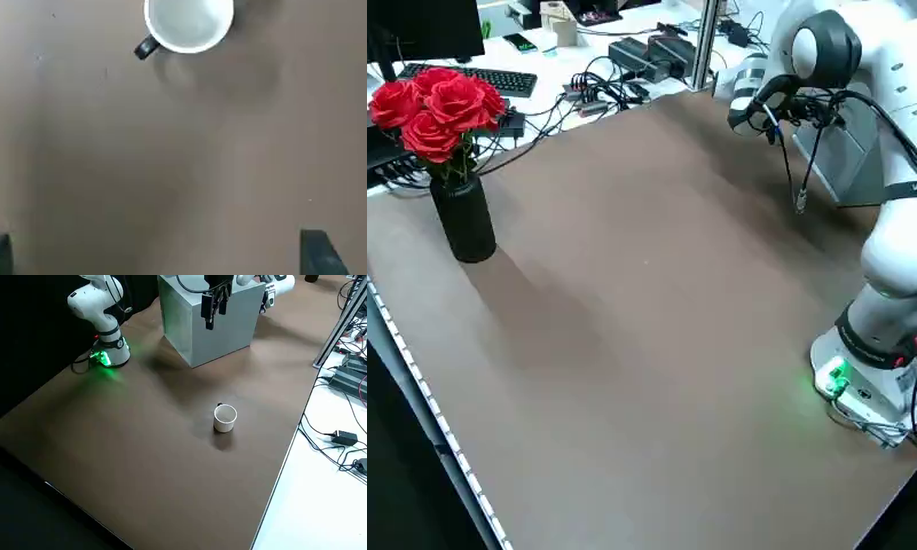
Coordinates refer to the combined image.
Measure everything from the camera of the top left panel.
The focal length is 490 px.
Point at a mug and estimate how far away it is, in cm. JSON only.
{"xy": [189, 8], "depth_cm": 59.7}
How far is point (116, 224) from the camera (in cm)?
61.9
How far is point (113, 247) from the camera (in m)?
0.620
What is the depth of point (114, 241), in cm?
62.0
